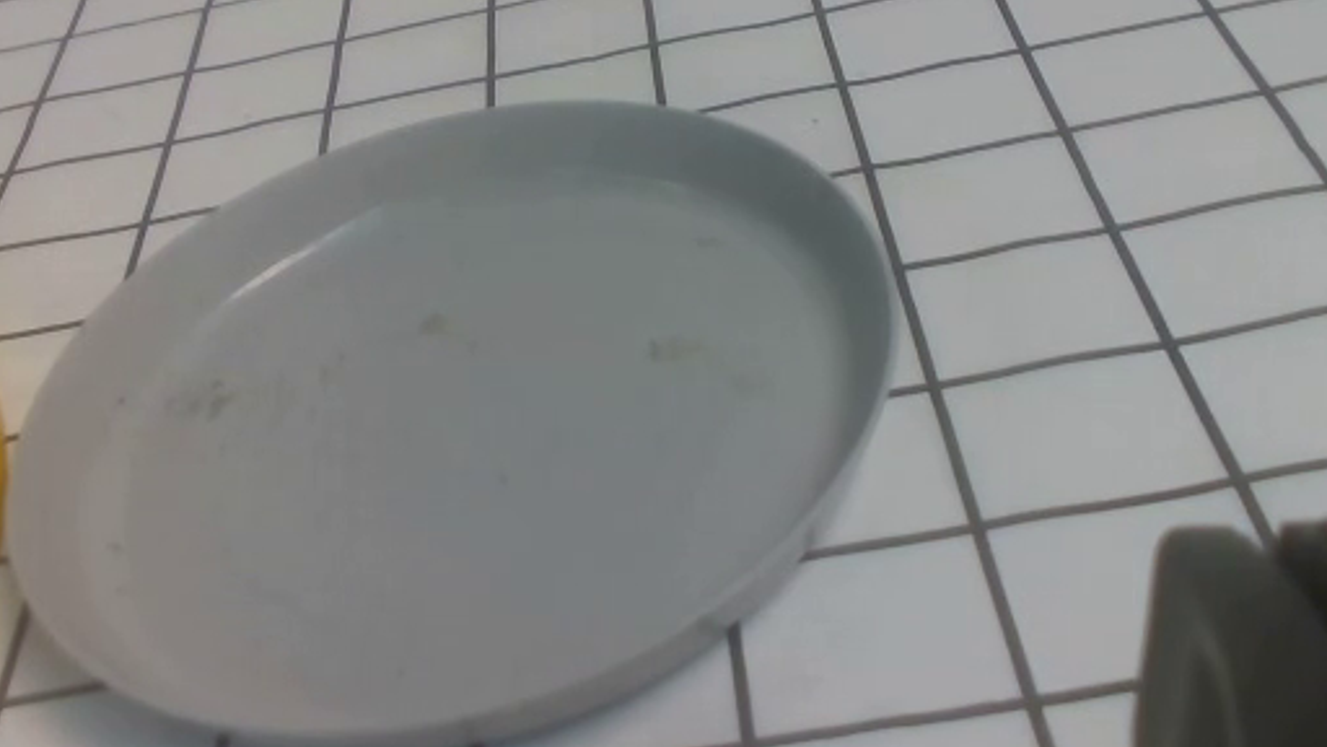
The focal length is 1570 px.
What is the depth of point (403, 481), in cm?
33.4
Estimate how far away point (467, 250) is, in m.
0.389
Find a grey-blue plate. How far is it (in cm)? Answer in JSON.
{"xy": [460, 413], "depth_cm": 34.6}
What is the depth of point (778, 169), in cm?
37.0
